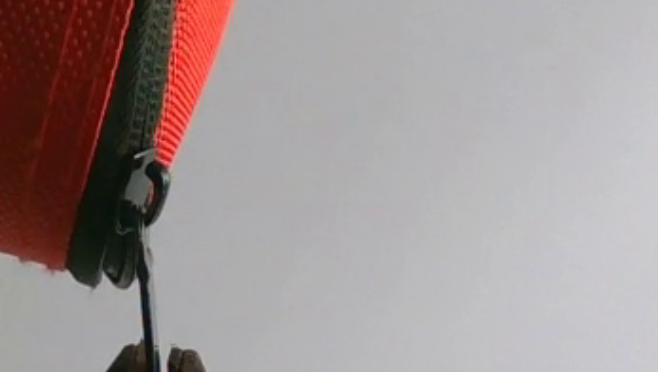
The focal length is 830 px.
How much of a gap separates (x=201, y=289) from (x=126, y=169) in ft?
2.122

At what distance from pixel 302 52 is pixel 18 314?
1.163ft

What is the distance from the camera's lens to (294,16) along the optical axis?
76.2cm

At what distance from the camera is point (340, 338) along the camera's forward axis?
77.8 centimetres

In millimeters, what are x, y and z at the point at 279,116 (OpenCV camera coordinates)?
(-47, -62, 763)

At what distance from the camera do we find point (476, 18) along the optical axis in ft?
2.589

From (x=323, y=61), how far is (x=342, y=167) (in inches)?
3.85

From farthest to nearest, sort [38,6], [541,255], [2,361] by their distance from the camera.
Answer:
[541,255]
[2,361]
[38,6]

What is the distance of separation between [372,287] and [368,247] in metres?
0.038

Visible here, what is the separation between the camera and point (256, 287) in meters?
0.766

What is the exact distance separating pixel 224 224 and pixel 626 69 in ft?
1.269

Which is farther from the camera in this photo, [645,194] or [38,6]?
[645,194]

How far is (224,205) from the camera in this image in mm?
756

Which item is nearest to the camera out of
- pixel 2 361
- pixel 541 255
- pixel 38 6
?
pixel 38 6

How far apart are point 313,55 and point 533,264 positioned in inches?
10.92

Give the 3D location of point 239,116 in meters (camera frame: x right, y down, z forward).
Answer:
(-0.083, -0.063, 0.756)

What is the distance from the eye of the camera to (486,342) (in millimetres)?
786

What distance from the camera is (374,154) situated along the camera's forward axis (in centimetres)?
77.9

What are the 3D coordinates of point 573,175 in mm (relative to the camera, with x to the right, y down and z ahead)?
(217, -7, 795)

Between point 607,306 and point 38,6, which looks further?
point 607,306

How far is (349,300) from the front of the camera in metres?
0.779

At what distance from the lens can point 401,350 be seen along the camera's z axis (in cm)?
77.8

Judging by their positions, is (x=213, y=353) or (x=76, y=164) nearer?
(x=76, y=164)
